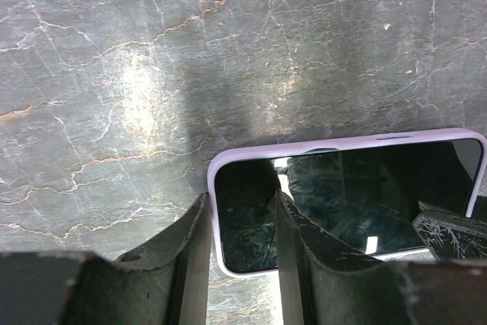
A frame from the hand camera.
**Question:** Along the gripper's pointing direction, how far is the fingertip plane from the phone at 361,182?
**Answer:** ~1.1 cm

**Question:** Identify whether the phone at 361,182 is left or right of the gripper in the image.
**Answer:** right

